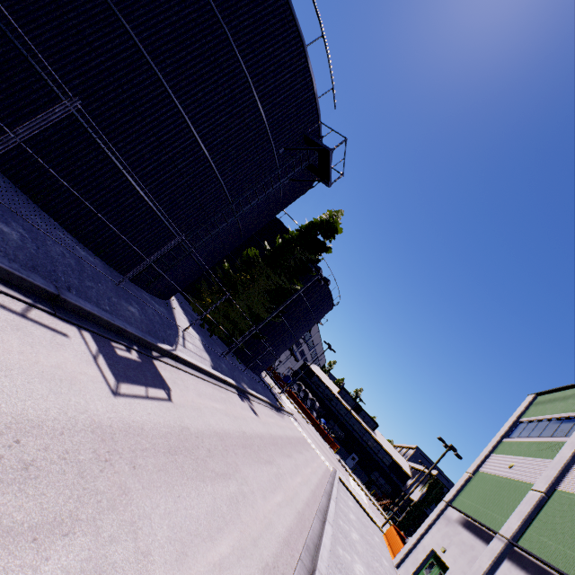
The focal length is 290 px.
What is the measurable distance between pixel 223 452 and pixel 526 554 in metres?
12.3

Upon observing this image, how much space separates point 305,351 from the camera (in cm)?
7306

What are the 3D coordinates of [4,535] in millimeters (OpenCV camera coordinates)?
(-2526, 2221, 2570)

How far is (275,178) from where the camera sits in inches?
603

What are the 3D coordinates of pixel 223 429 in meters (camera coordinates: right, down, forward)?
(-2.17, 4.80, 9.70)

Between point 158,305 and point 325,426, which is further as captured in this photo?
point 325,426

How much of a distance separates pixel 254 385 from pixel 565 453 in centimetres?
1940

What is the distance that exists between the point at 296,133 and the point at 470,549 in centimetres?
2165

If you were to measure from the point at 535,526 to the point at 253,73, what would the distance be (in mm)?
21426

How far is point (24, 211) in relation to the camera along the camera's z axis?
27.5 ft

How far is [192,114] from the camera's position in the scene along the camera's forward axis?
1112 cm

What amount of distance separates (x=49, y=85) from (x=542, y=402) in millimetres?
30196

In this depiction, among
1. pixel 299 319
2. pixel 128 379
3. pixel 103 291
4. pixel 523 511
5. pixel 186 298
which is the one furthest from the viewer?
pixel 299 319

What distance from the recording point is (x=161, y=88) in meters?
10.4

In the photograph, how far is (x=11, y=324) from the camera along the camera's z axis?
4.62 m

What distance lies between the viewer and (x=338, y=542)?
41.0 ft

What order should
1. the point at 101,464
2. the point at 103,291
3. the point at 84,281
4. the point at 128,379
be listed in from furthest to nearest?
1. the point at 103,291
2. the point at 84,281
3. the point at 128,379
4. the point at 101,464

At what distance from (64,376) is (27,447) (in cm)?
165

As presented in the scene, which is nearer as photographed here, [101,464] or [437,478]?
[101,464]

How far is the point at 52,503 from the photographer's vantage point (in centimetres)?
313

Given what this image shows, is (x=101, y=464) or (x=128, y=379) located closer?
(x=101, y=464)

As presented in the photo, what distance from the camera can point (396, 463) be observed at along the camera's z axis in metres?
56.0

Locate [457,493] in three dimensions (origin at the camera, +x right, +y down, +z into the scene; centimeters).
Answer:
(1114, 1349, 1881)
